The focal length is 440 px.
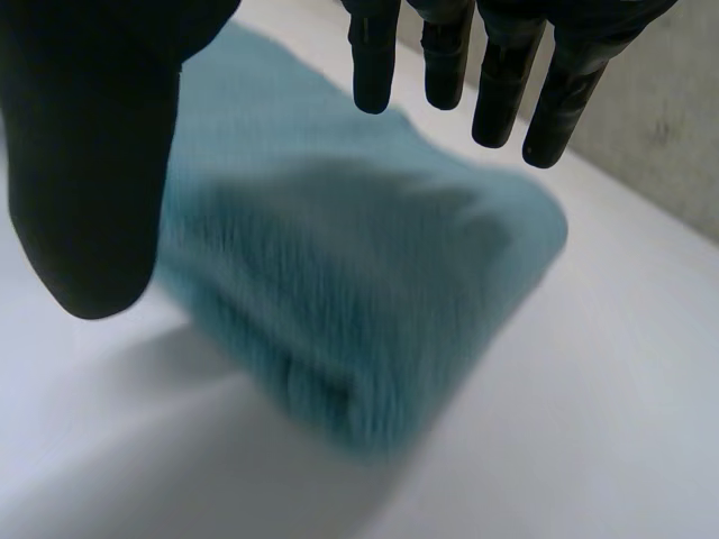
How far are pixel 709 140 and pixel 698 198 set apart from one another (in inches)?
2.59

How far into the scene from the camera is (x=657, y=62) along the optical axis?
51.1 cm

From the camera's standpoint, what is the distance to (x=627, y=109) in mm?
542

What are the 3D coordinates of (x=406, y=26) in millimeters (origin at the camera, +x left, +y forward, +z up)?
(-79, 691, 376)

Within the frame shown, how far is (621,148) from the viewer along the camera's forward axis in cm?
55.7

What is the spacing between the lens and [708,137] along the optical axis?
50.2 cm

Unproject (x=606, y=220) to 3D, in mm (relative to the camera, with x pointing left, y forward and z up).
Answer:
(-262, 460, 47)

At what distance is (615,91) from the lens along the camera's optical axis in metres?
0.544

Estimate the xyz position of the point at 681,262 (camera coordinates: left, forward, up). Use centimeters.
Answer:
(-33.6, 45.2, 0.4)

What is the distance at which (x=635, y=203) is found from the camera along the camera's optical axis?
1.731 feet

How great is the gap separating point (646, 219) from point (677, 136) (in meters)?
0.112

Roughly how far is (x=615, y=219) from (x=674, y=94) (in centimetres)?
18.1

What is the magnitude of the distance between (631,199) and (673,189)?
0.052 m

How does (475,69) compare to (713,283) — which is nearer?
(713,283)

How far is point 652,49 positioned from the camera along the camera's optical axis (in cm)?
51.2

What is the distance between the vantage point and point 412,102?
53.3 centimetres

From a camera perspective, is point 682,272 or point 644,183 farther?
point 644,183

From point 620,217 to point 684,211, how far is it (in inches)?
4.89

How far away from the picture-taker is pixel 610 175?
570mm

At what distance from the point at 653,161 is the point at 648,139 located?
2.7 centimetres
